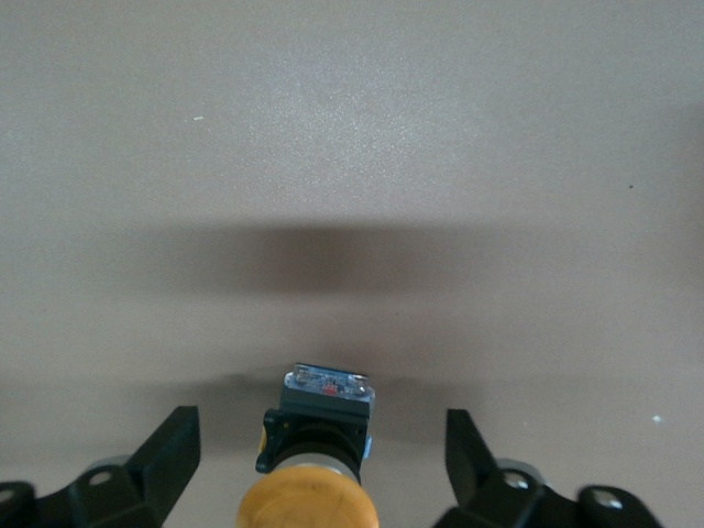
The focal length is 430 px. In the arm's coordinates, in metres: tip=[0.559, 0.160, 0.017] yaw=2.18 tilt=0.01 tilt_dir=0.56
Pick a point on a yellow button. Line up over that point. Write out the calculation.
Yellow button: pixel (312, 502)
Going straight down, the gripper lands at: (326, 420)
Gap right in the picture ≈ 0.000 m
Gap up in the picture ≈ 0.006 m (as if seen from straight overhead; perspective puts the point's pixel below the landing spot)
Picture right, in the arm's axes = (cos(yaw), sin(yaw)) = (cos(2.18), sin(2.18)) = (-0.572, 0.820)
Picture up, in the arm's axes = (-sin(yaw), cos(yaw)) = (-0.820, -0.572)
Move = gap right × picture right + gap up × picture up = 0.000 × (-0.572, 0.820) + 0.006 × (-0.820, -0.572) = (-0.005, -0.003) m
Target = tip + move = (0.559, 0.160) + (-0.005, -0.003) = (0.554, 0.157) m
Length of the move = √((-0.005)² + (-0.003)²) = 0.006 m
Lined up before the move (within 0.02 m)? 0.006 < 0.02, so yes
